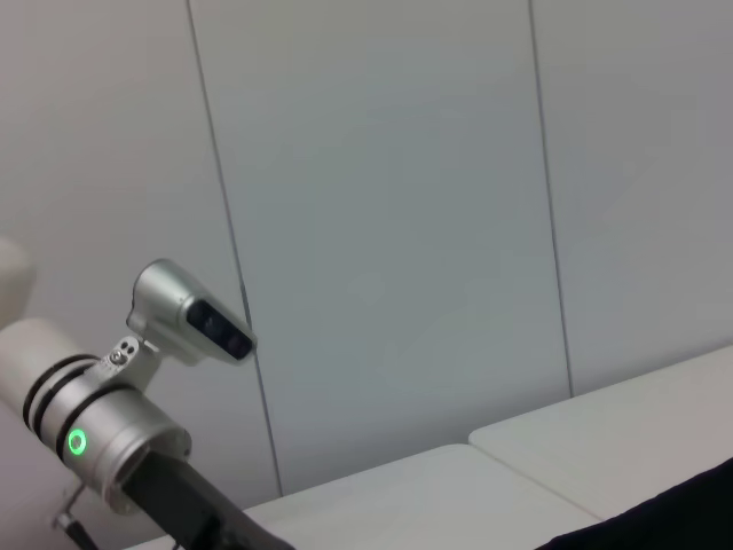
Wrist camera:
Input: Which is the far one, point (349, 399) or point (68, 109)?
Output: Point (349, 399)
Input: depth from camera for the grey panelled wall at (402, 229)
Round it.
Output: About 82 cm
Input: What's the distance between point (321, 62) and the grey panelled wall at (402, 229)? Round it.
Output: About 21 cm
